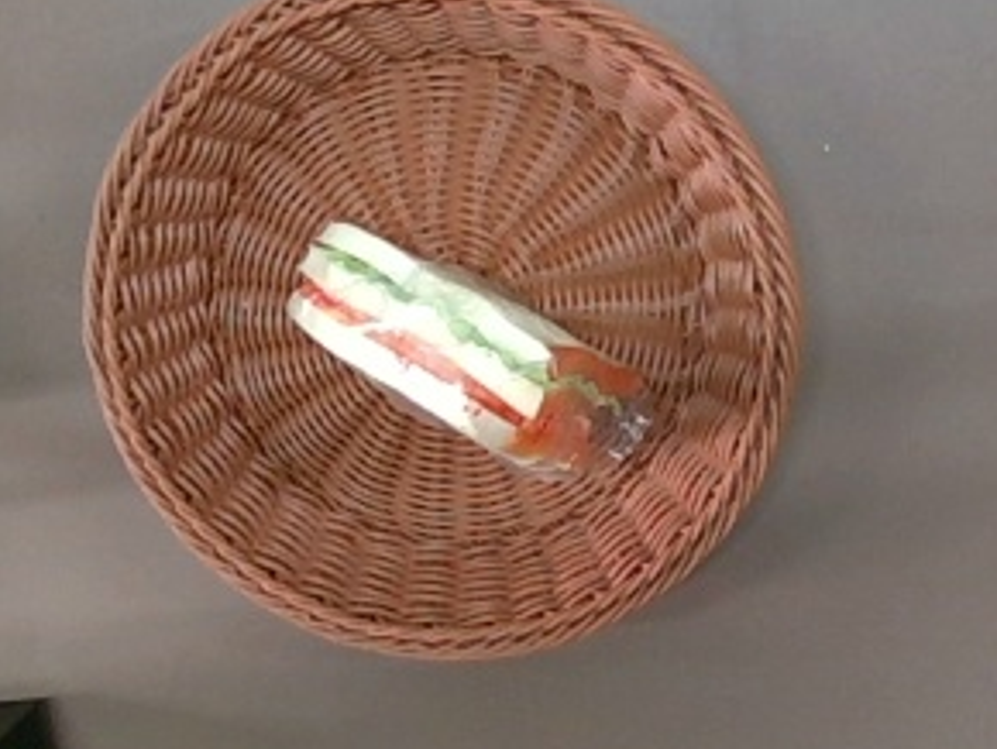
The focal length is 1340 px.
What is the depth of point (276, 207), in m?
0.59
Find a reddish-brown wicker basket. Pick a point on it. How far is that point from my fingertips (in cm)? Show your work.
Where the fingertips would meet: pixel (564, 739), depth ≈ 16.3 cm
Reddish-brown wicker basket: pixel (472, 111), depth ≈ 57.8 cm
Ahead = object depth - fingertip depth = 57.8 - 16.3 = 41.5 cm
Right of the fingertips ≈ -7.1 cm
Down from the fingertips ≈ -13.9 cm
Total distance = sqrt(ahead^2 + right^2 + down^2) = sqrt(41.5^2 + (-7.1)^2 + (-13.9)^2) = 44.3 cm
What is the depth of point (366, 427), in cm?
60.3
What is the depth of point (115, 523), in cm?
62.5
